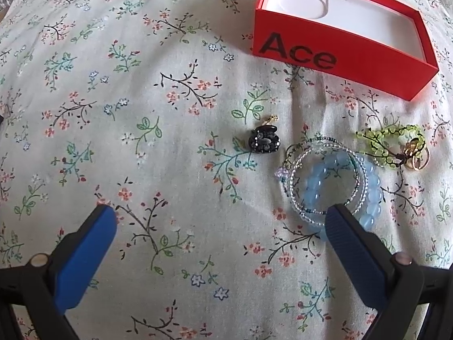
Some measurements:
- Check whether the small black beaded charm measures more than 6 centimetres from side to side. (yes/no)
- No.
- Which is more close to camera, the floral bedspread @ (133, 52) or the open red box? Reply in plain English.
- In the comparison between the floral bedspread and the open red box, the closer to the camera is the open red box.
